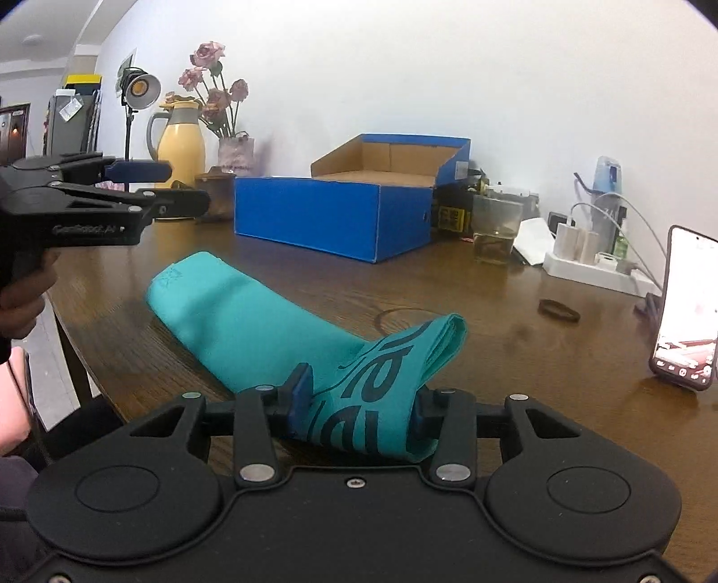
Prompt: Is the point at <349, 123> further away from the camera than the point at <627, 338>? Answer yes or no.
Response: yes

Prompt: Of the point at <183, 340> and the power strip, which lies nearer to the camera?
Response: The point at <183, 340> is nearer the lens.

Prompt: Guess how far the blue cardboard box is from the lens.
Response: Its depth is about 17.5in.

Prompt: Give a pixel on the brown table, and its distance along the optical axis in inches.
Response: <515, 350>, 9.4in

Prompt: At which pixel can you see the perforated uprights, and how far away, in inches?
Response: This photo doesn't show any perforated uprights.

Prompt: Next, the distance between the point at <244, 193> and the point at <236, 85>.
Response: ~22.3in

